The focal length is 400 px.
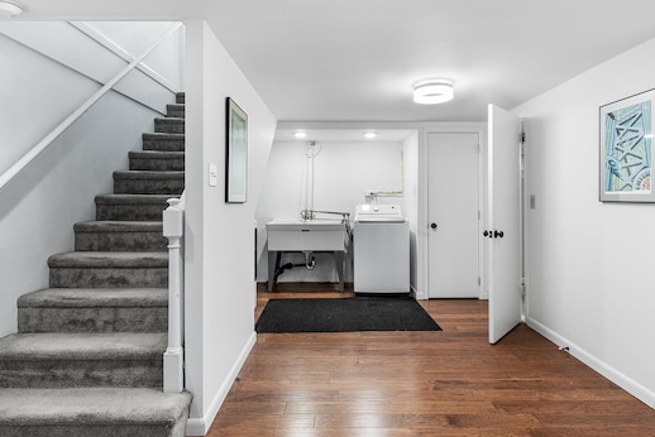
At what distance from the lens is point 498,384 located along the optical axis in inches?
98.1

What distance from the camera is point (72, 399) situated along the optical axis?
1.90 m

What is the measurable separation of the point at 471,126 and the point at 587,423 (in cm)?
324

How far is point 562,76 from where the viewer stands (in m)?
2.79

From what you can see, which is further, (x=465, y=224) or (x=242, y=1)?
(x=465, y=224)

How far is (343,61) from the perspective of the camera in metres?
2.50

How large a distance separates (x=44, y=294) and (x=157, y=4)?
5.53 feet

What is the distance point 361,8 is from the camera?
1.79 metres

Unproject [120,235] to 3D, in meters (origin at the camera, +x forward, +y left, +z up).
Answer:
(2.72, 1.39, -0.11)

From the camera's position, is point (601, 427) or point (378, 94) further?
point (378, 94)

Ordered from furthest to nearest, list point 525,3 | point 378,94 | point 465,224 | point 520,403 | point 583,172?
point 465,224 > point 378,94 > point 583,172 > point 520,403 > point 525,3

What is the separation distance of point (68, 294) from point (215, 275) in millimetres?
844

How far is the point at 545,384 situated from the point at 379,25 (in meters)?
2.36

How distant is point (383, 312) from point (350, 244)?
1.36 m

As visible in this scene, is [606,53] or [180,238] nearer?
[180,238]

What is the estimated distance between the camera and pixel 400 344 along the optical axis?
3.21 meters

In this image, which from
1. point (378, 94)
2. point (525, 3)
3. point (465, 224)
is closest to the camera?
point (525, 3)

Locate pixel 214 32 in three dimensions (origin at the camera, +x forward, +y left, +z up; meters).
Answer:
(2.08, 0.60, 1.00)

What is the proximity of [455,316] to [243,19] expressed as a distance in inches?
129

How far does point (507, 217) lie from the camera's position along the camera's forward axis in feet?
10.9

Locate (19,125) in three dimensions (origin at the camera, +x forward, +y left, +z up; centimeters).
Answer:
(218, 167, 51)

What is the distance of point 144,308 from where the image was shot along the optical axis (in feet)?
7.45

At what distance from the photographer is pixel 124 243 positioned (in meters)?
2.73
